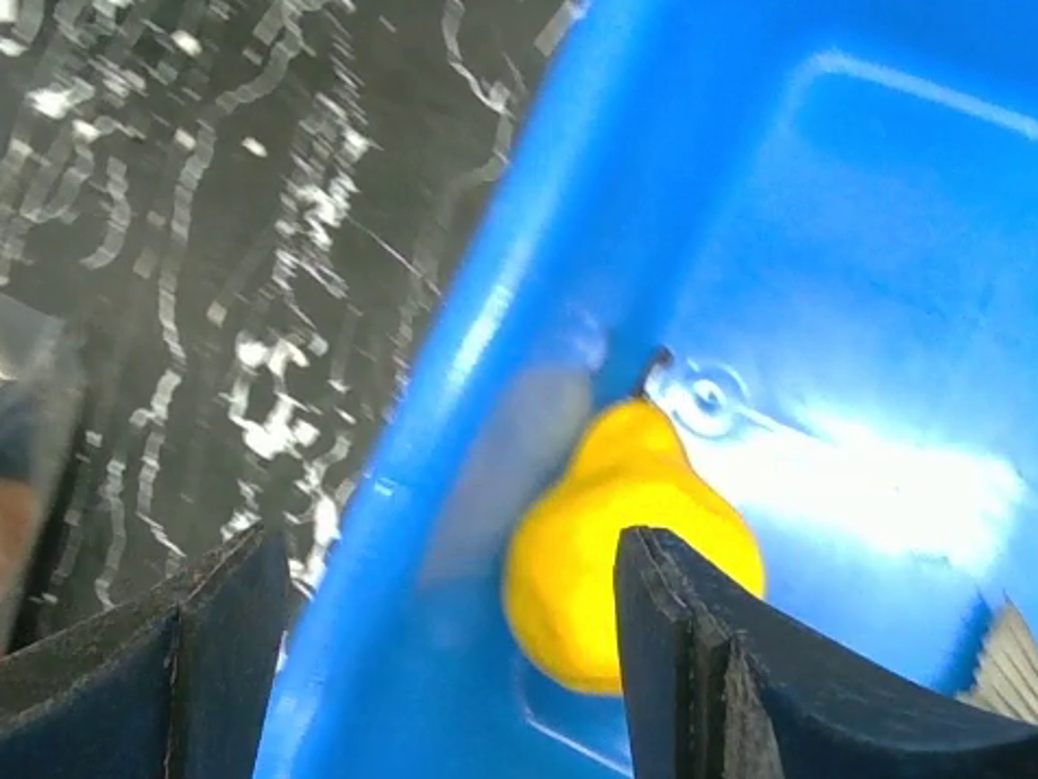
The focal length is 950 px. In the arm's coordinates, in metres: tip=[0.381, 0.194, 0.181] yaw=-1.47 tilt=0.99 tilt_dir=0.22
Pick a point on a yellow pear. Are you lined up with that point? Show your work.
Yellow pear: pixel (576, 566)
Where the gripper would land, going straight down: (529, 539)
Offset right in the picture ≈ 0.012 m
Offset up in the picture ≈ -0.006 m
Picture right, in the arm's axes = (cos(yaw), sin(yaw)) = (cos(-1.47), sin(-1.47)) = (0.101, -0.995)
Picture up, in the arm's axes = (-sin(yaw), cos(yaw)) = (0.995, 0.101)
Move = offset right · picture right + offset up · picture up = 0.012 · (0.101, -0.995) + (-0.006) · (0.995, 0.101) = (-0.005, -0.013) m
Target = tip + move = (0.381, 0.194) + (-0.005, -0.013) = (0.376, 0.181) m
Length of the move = √((-0.005)² + (-0.013)²) = 0.014 m
Lined up (within 0.02 m)? 0.014 < 0.02, so yes
